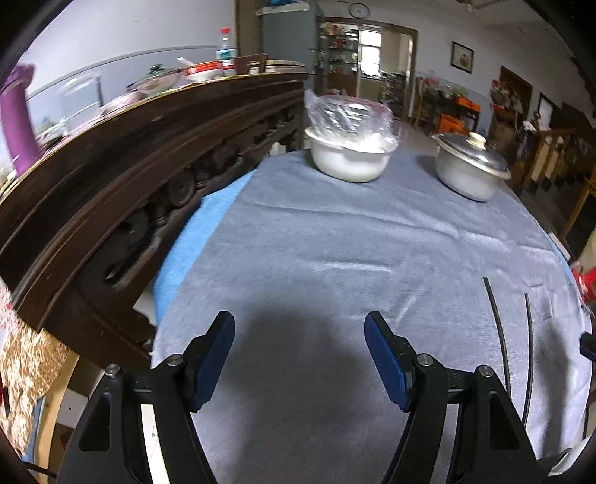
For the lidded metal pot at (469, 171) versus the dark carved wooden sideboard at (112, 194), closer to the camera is the dark carved wooden sideboard.
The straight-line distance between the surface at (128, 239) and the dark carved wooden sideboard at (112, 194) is 2.6 inches.
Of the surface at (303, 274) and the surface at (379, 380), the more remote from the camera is the surface at (303, 274).
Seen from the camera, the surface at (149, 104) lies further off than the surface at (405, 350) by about 3.9 inches.
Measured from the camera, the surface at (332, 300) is 9.5 inches away.
